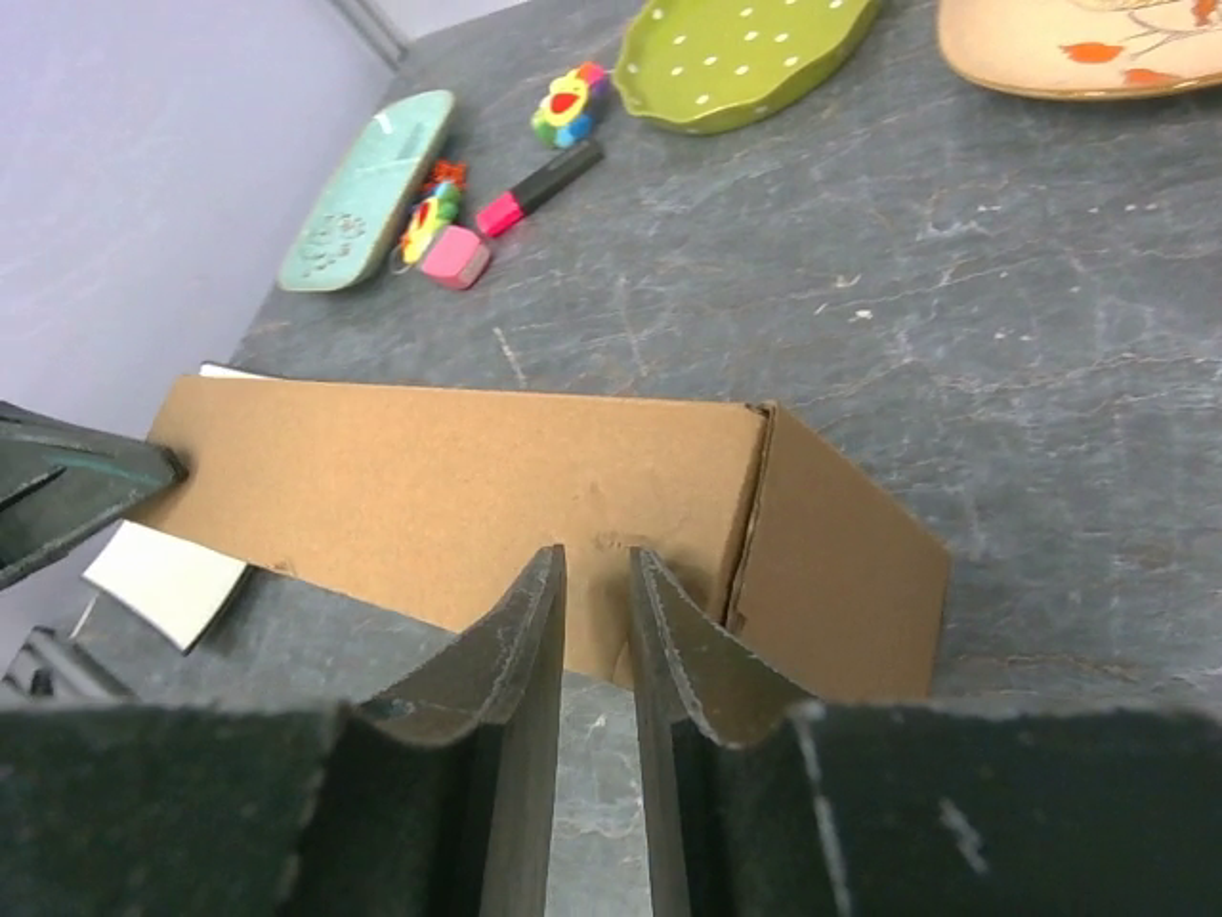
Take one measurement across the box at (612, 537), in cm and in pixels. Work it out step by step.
Physical span: about 29.2 cm
Edge pixels: (152, 502), (948, 563)
Span in the image = sqrt((948 - 152)^2 + (563 - 502)^2) = 798 px
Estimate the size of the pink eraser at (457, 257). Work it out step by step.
Physical span: about 4.5 cm
Edge pixels: (440, 284), (473, 233)
Span in the image = sqrt((473 - 440)^2 + (284 - 233)^2) = 61 px
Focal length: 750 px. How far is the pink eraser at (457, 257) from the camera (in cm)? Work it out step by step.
Distance = focal length * physical span / span in the image = 750 * 4.5 / 61 = 55.3 cm
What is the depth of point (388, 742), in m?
0.038
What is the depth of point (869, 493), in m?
0.199
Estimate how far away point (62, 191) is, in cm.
65.0
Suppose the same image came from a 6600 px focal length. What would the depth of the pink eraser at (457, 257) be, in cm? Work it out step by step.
Distance = focal length * physical span / span in the image = 6600 * 4.5 / 61 = 486.9 cm
